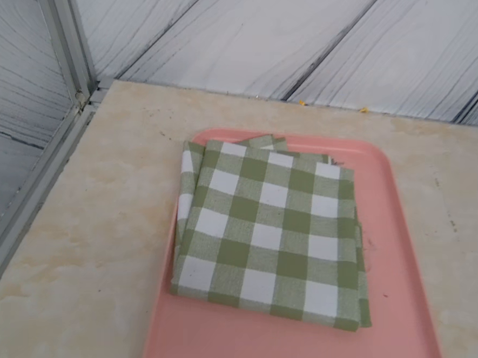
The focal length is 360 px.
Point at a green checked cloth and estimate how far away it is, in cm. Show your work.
Pixel: (269, 232)
Edge pixels: (177, 220), (360, 238)
Size in pixels = sqrt((360 - 177)^2 + (238 - 220)^2) = 184 px
True size: about 15.7 cm
Distance from the camera = focal length * true size / size in pixels = 360 * 15.7 / 184 = 30.7 cm
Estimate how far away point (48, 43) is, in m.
0.45
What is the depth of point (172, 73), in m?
0.49
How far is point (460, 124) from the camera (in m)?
0.46
